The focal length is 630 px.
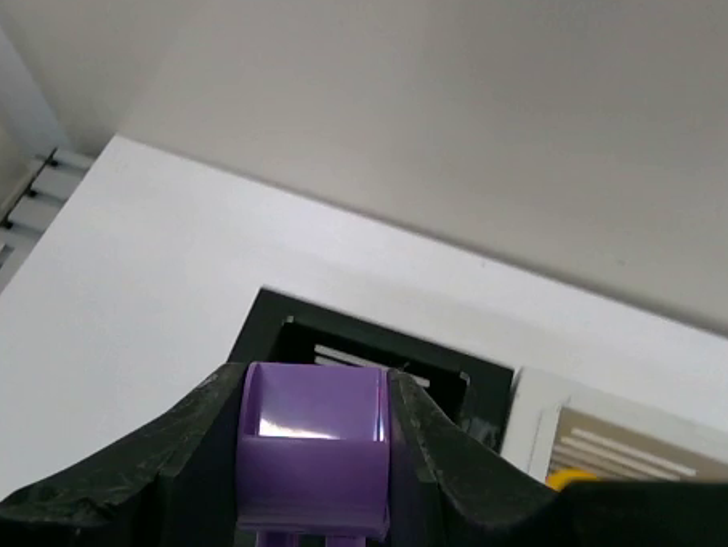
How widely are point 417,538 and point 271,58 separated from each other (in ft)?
1.028

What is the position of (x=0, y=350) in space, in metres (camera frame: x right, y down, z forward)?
(-0.220, 0.046, 0.369)

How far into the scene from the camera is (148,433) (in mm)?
98

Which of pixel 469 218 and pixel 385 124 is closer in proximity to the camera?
pixel 385 124

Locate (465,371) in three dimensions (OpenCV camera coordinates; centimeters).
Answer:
(3.9, 3.8, 24.3)

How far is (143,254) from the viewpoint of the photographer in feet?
1.342

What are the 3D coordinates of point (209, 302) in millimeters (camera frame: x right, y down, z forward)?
(-98, 18, 394)

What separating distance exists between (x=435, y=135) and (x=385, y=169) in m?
0.047

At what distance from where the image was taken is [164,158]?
0.451m

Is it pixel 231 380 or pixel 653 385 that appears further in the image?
pixel 653 385

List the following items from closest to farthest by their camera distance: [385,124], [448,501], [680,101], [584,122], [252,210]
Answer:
[448,501], [680,101], [584,122], [385,124], [252,210]

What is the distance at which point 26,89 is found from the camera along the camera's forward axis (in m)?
0.436

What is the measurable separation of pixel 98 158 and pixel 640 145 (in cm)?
35.1

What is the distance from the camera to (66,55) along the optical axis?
1.324 feet

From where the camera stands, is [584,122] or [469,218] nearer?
[584,122]

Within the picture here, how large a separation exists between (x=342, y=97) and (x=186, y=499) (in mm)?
294

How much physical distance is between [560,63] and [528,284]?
0.161 metres

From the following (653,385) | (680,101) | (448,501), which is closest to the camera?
(448,501)

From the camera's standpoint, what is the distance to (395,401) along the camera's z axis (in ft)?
0.396

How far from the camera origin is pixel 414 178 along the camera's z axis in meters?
0.388

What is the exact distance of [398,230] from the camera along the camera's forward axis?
1.410 ft

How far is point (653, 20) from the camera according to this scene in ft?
0.853

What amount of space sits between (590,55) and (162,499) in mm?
269
